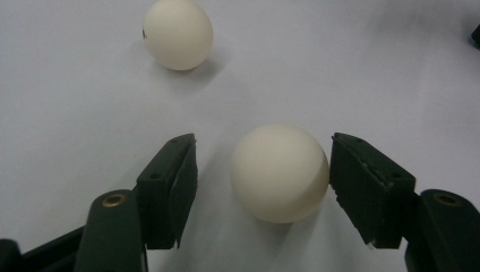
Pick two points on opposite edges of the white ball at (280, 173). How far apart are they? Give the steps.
Real size ≈ 3.3 cm
Edges: (231, 173), (328, 173)
Apparent size = 328 − 231 = 97 px
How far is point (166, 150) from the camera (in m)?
0.084
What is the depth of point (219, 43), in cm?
17.7
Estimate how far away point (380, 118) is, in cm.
15.6
